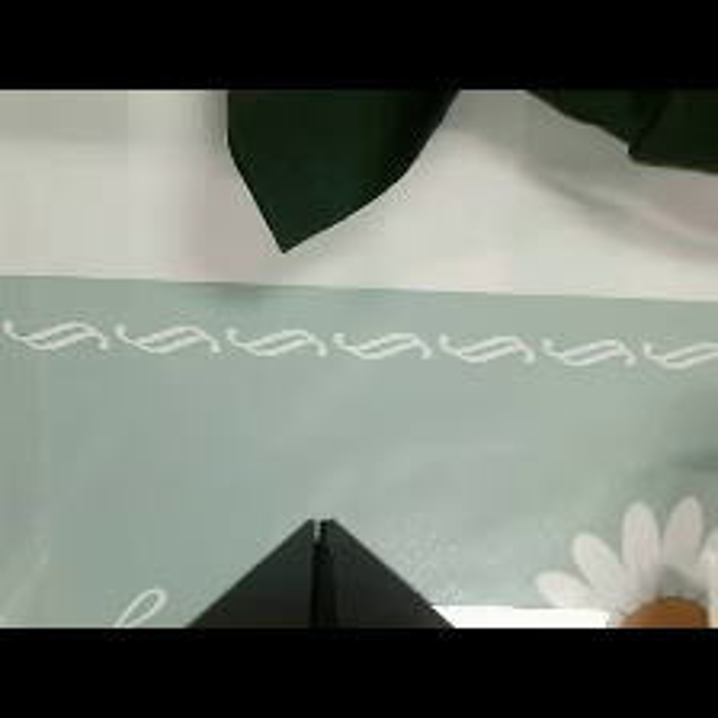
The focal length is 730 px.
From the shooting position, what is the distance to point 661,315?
272 mm

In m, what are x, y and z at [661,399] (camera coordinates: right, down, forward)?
(0.135, 0.000, 0.283)

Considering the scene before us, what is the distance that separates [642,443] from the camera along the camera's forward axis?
0.289 metres

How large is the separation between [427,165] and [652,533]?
177mm

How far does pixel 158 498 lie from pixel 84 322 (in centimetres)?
7.2

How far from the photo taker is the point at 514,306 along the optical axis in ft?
0.873

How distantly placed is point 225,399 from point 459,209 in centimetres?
10.7

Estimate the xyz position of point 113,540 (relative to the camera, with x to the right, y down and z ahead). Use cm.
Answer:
(-7.6, 5.5, 28.4)

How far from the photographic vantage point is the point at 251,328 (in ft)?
0.858

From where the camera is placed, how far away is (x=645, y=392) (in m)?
0.282

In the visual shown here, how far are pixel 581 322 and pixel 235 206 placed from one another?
13.2 centimetres

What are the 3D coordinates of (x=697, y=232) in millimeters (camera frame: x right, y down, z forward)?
(137, -59, 262)

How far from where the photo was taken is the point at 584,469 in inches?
11.45

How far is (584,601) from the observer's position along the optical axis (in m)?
0.312

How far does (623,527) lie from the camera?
0.988ft

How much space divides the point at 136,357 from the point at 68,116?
0.266 ft

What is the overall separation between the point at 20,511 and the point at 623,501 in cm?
23.6

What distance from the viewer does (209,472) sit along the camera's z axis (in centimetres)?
27.8
